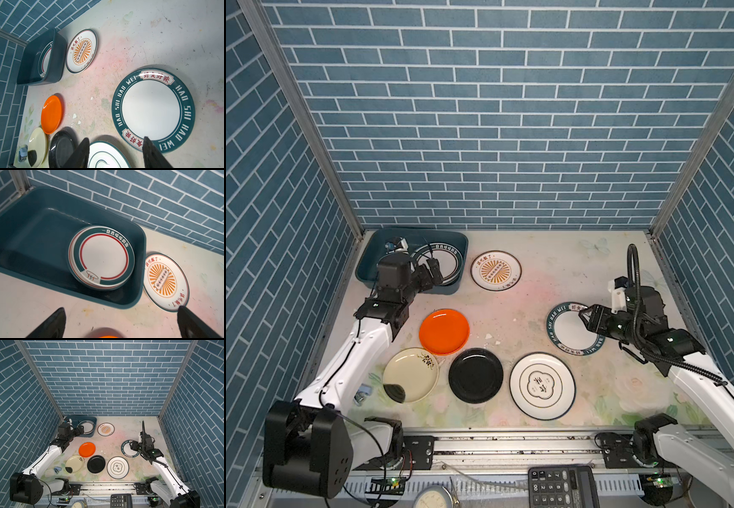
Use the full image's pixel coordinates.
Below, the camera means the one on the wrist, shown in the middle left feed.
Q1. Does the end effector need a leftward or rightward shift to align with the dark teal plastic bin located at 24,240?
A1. That's left.

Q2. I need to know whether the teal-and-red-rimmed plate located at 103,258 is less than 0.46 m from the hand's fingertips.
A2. Yes.

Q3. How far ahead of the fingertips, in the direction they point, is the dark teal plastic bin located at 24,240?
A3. Approx. 0.223 m.

